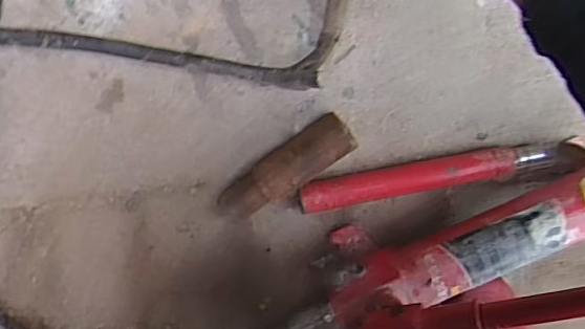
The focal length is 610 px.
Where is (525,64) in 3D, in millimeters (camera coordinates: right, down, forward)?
(231, -99, 599)

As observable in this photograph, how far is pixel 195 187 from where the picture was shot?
0.589m

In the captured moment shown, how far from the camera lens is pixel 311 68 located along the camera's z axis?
0.520m

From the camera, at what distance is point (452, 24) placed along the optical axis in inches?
22.45

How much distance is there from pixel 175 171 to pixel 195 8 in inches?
6.09

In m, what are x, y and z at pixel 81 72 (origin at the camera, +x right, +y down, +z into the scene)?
(-0.190, -0.083, 0.545)

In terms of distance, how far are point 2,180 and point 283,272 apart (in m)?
0.281

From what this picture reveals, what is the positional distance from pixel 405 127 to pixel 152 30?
0.257 m

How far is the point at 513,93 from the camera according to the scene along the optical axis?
60.6 centimetres

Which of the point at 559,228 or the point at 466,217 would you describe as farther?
the point at 466,217

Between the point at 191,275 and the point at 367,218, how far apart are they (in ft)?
0.600

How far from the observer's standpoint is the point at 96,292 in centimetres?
59.3

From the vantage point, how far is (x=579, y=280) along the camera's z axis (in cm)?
64.1

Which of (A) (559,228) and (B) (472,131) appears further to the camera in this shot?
(B) (472,131)

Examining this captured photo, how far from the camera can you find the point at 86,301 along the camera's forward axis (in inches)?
23.37

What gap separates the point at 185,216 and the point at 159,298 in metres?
0.085

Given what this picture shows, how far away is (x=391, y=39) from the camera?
1.857 ft

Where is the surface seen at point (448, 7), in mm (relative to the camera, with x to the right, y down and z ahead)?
(146, -147, 567)

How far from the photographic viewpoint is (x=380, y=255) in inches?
22.48

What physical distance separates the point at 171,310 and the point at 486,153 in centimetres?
35.0
